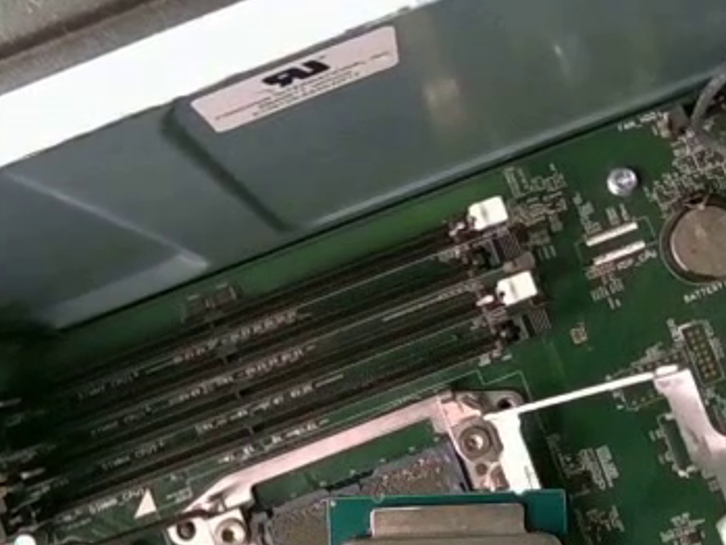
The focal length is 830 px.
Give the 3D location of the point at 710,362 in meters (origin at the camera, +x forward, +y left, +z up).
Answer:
(0.219, -0.095, -0.025)

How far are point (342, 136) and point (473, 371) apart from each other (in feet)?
0.30

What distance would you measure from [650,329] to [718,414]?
3.0cm

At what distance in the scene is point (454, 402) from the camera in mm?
221

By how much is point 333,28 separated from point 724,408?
0.18m

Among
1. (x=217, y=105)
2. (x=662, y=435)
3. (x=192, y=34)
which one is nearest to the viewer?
(x=192, y=34)

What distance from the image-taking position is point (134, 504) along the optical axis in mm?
227

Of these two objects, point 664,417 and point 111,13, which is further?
point 664,417

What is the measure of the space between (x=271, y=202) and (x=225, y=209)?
0.48 inches

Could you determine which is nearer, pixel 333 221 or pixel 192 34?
pixel 192 34

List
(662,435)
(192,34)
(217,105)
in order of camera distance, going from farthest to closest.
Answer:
(662,435) → (217,105) → (192,34)

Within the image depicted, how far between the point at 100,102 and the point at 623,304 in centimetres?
17.2

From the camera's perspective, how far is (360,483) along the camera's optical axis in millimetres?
222

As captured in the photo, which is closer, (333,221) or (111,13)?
(111,13)

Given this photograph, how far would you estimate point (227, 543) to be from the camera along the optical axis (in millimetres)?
220

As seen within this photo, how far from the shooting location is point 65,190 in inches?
5.33

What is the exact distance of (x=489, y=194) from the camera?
226mm

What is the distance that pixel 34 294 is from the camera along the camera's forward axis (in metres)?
0.20

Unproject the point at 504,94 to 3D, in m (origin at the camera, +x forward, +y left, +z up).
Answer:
(0.169, -0.029, 0.036)

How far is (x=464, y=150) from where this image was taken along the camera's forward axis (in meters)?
0.21

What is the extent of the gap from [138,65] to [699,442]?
188 millimetres

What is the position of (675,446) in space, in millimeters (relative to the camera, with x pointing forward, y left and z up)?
(218, -85, -47)

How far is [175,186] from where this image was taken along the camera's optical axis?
0.15 meters
